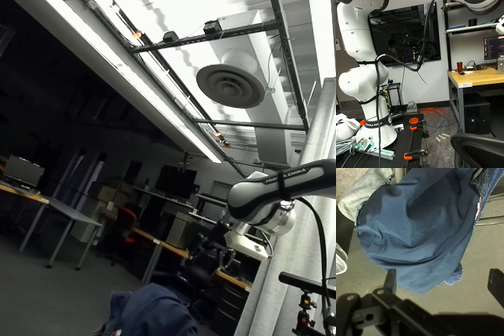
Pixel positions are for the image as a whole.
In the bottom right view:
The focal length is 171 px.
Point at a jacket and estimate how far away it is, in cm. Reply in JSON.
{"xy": [412, 228], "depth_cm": 29.5}
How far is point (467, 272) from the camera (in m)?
1.863
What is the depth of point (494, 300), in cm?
222.5
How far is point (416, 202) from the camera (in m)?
0.308
